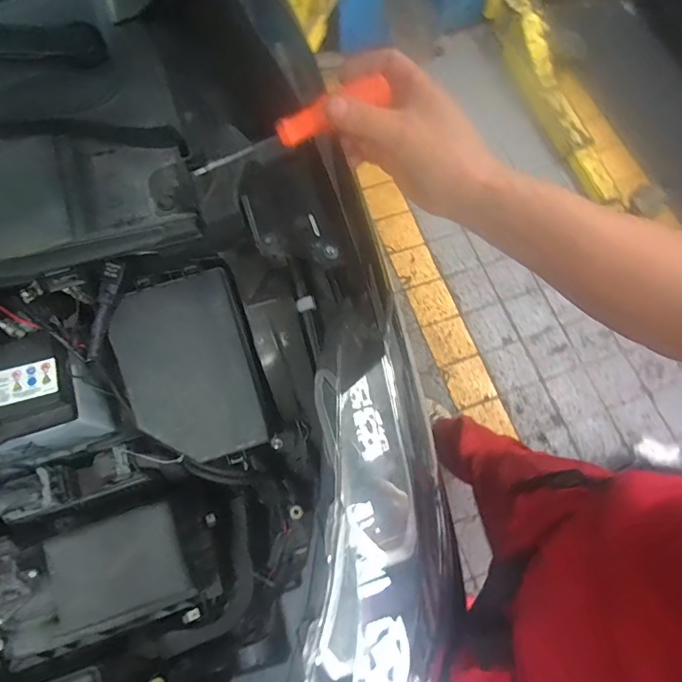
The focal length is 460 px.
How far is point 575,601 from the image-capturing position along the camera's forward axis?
0.348 m

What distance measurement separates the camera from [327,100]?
35.3cm

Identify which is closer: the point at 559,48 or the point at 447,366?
the point at 447,366

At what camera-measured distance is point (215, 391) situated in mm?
561

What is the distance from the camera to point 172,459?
1.844 ft

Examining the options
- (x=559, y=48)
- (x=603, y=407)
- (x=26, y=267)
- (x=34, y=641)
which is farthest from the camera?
(x=559, y=48)

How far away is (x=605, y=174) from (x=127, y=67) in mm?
1668

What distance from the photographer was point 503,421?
146.1 centimetres

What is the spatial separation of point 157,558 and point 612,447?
1.346m

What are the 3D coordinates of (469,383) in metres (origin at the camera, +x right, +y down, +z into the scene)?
(0.421, 0.140, 1.503)

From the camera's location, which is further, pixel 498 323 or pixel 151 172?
pixel 498 323

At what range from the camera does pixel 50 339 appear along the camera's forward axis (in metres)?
0.525

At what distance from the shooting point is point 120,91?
0.514 meters

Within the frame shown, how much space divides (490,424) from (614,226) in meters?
1.176

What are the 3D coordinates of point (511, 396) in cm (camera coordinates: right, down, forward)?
(55.4, 18.1, 149.1)

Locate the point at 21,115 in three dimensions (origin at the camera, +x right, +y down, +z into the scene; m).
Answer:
(-0.355, -0.251, 0.509)

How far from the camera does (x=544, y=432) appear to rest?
1.440 metres

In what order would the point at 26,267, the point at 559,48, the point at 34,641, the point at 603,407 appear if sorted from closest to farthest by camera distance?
the point at 26,267 < the point at 34,641 < the point at 603,407 < the point at 559,48

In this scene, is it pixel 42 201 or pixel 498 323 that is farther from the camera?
pixel 498 323

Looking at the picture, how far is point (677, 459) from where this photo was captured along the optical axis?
136.7 centimetres

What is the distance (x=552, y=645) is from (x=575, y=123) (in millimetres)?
1826

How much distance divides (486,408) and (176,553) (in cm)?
114.6

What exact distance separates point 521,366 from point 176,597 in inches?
50.27
